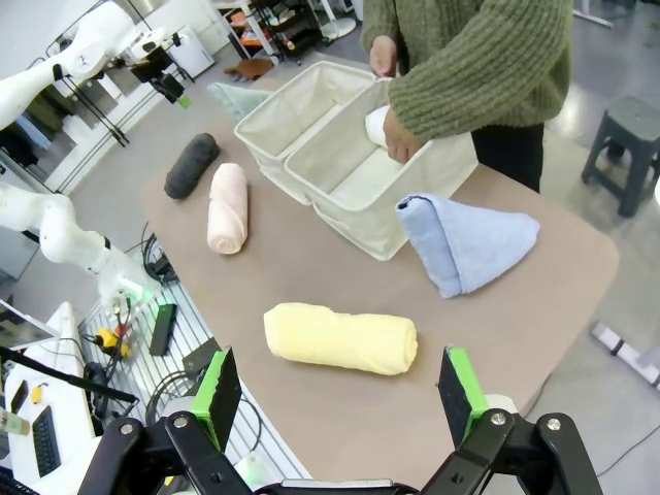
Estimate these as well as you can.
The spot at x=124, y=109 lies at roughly 12.2 feet from the camera.
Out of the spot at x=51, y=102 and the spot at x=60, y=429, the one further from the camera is the spot at x=51, y=102.
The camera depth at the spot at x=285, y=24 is 9.0 feet.
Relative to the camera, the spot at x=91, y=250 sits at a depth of 2.9 feet.
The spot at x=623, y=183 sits 4.5 feet from the camera.
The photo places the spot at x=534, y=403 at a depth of 3.9 feet.
